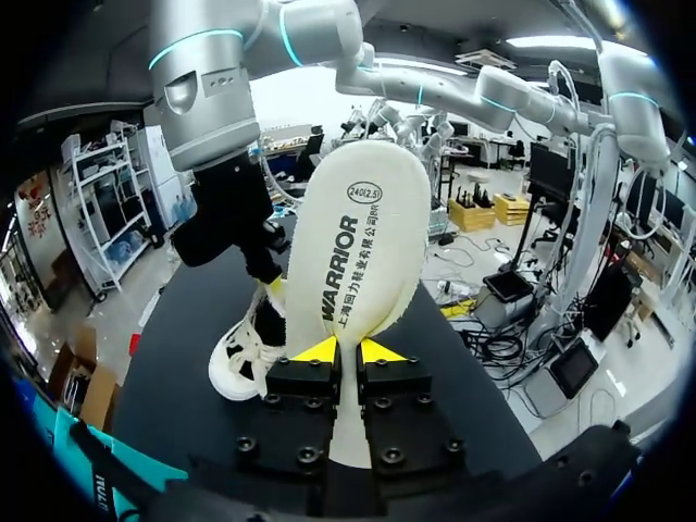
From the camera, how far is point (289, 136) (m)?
about 4.19m
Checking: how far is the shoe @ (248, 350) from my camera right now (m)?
about 0.26m
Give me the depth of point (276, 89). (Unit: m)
about 3.61m
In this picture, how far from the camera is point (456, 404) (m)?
about 0.24m
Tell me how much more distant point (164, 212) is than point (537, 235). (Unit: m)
about 0.92m
